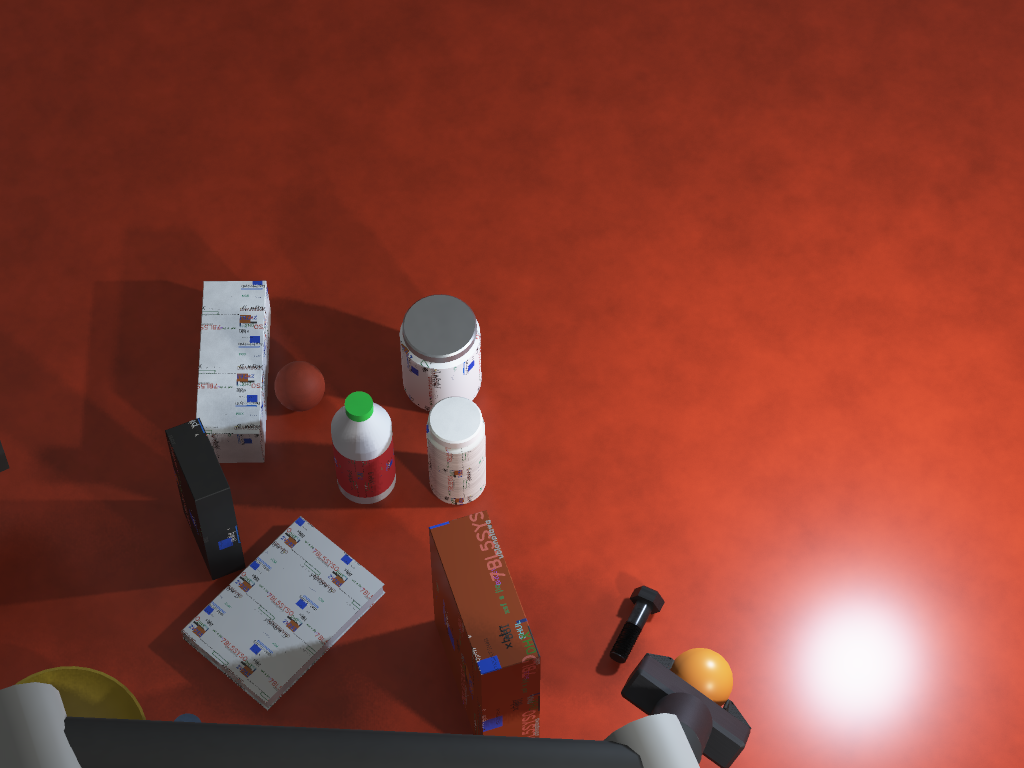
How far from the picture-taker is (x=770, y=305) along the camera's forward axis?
123.21 inches

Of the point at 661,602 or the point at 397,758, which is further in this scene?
the point at 661,602

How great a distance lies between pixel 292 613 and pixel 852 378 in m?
0.692

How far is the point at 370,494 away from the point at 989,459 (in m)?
0.690

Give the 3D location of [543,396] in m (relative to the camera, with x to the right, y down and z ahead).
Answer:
(0.036, 0.014, 3.070)

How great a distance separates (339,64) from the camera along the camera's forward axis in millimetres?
3305

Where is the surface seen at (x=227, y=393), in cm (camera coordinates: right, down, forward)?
(-31.4, 1.0, 299.5)

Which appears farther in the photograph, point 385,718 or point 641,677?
point 385,718

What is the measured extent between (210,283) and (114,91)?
354 millimetres

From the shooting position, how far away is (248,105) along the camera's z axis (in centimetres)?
327.4

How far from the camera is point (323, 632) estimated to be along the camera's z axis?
2900 millimetres

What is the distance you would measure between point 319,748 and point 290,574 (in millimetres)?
581

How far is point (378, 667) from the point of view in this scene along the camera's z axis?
9.522 feet

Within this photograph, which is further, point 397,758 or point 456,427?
point 456,427

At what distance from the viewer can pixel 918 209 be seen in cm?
319.6

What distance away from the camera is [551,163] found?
3230mm

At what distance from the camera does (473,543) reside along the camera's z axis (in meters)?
2.724
